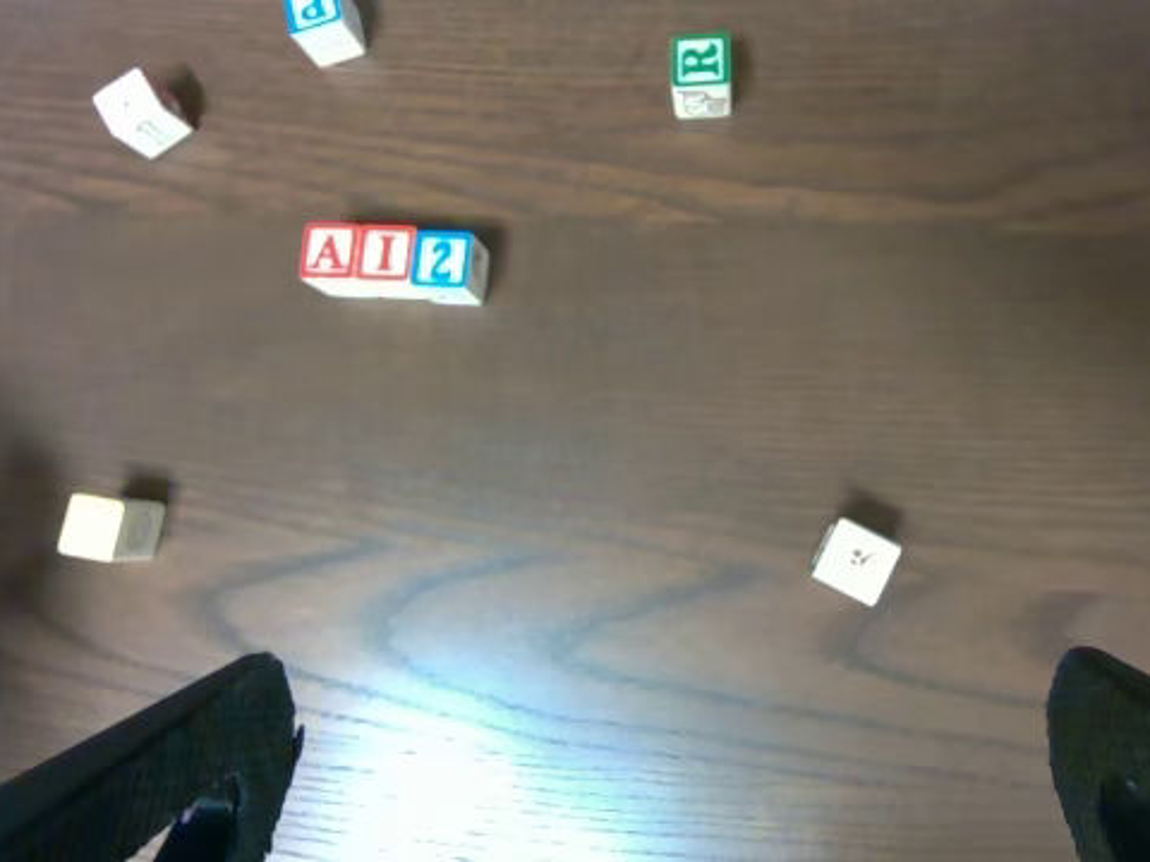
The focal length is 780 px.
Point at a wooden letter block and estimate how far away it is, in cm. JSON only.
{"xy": [700, 51], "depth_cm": 39.1}
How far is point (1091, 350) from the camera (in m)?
0.383
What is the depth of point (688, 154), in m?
0.417
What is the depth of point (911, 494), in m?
0.383
